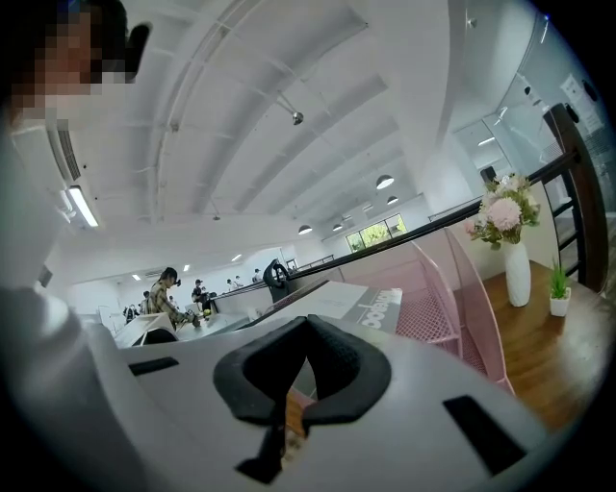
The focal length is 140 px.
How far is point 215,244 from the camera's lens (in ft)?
15.364

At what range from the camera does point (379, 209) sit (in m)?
5.997

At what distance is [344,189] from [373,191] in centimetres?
140.0

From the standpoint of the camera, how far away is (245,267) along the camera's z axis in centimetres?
573.9

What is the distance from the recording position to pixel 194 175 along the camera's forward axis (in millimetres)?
2661

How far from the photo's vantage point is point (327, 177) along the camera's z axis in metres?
4.512

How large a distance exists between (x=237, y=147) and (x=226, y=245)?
3515mm

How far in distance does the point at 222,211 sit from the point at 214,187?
5.286 feet

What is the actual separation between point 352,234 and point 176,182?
6141 millimetres

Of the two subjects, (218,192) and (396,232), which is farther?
(396,232)

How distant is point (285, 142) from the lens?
2.928 metres

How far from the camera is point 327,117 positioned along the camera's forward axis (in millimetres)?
2504

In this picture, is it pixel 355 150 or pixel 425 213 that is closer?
pixel 355 150

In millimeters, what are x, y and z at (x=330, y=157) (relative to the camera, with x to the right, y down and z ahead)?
(705, -2469, 3749)

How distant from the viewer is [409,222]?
17.893 ft

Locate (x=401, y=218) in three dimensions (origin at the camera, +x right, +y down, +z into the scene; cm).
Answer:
(417.1, -109.3, 560.7)
